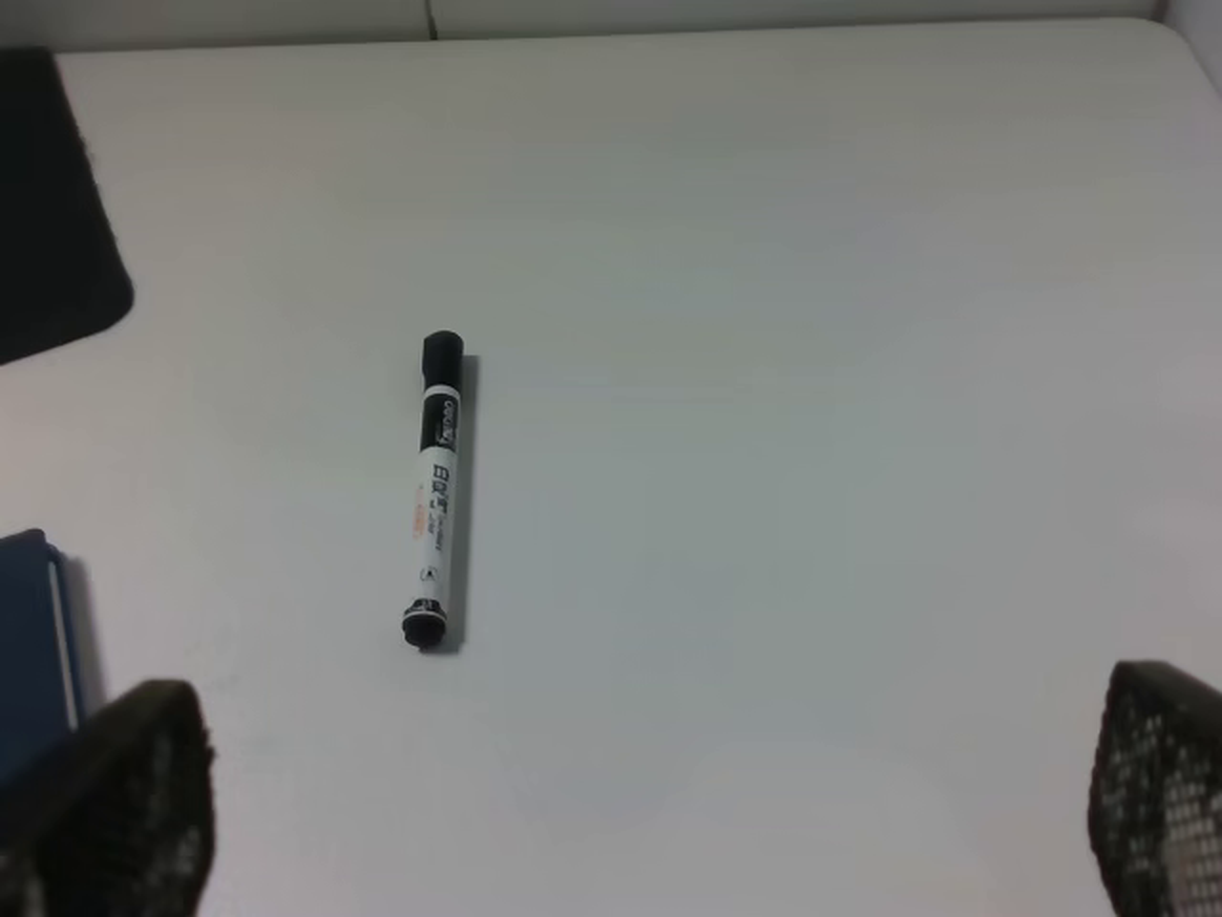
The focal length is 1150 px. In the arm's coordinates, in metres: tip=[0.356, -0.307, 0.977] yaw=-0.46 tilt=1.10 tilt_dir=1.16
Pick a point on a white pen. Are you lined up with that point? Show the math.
White pen: at (434, 493)
Going straight down, the gripper lands: below the image
Gap right in the image ≈ -0.090 m
Gap up in the image ≈ 0.216 m
Image right, in the arm's axes = (cos(yaw), sin(yaw)) = (cos(-0.46), sin(-0.46)) = (0.896, -0.444)
Image up, in the arm's axes = (-sin(yaw), cos(yaw)) = (0.444, 0.896)
Move = gap right · image right + gap up · image up = -0.090 · (0.896, -0.444) + 0.216 · (0.444, 0.896) = (0.015, 0.233) m
Goal = tip + move = (0.356, -0.307) + (0.015, 0.233) = (0.371, -0.074) m
Distance to move = √(0.015² + 0.233²) = 0.233 m
Lined up (within 0.02 m)? 0.233 ≥ 0.02, so no
